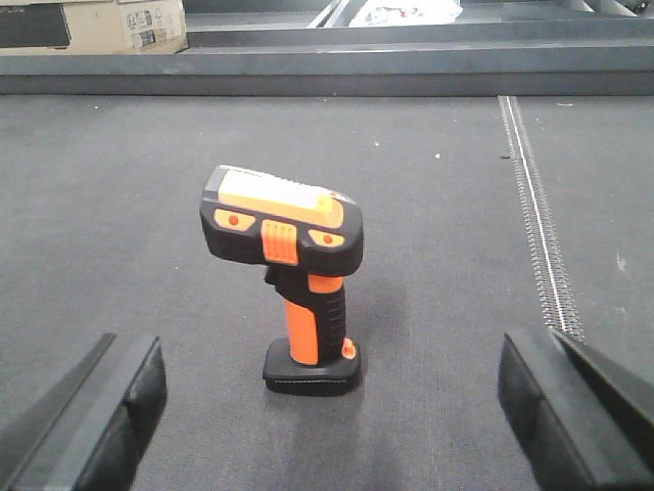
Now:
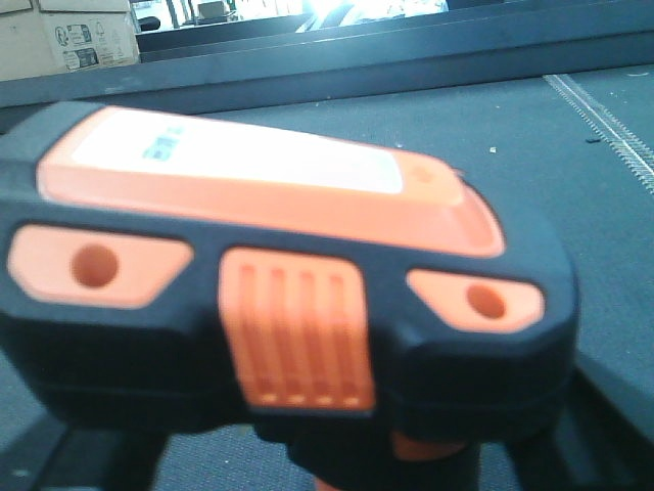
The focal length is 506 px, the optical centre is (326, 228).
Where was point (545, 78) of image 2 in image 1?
[498, 98]
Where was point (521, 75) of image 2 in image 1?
[481, 94]
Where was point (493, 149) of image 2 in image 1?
[437, 155]
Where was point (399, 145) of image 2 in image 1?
[376, 144]
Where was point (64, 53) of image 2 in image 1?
[132, 36]
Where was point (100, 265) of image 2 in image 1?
[234, 220]
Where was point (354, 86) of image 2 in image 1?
[354, 88]
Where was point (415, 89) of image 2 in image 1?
[401, 96]
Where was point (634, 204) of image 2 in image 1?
[507, 205]
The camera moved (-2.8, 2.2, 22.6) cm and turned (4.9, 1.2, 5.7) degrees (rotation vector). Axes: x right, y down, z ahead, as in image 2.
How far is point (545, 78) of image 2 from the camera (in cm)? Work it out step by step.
Match in image 1: (498, 98)
Lens distortion: small
Without the rotation = (498, 98) rotated by (-4.9, -1.2, -5.7) degrees = (472, 129)
Shift in x = 472 − 545 = -73 px
Pixels from centre = 472 − 326 = 146 px
Depth = (focal length × move right − pixels from centre × move ahead) ÷ shift = (506 × (-2.8) − 146 × 22.6) ÷ (-73) = (-1416.8 − 3299.6) ÷ (-73) = -4716.4 ÷ (-73) = 64.6 cm
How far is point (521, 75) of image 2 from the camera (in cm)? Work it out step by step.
Match in image 1: (481, 94)
Lens distortion: small
Without the rotation = (481, 94) rotated by (-4.9, -1.2, -5.7) degrees = (455, 126)
Shift in x = 455 − 521 = -66 px
Pixels from centre = 455 − 326 = 129 px
Depth = (focal length × move right − pixels from centre × move ahead) ÷ shift = (506 × (-2.8) − 129 × 22.6) ÷ (-66) = (-1416.8 − 2915.4) ÷ (-66) = -4332.2 ÷ (-66) = 65.6 cm
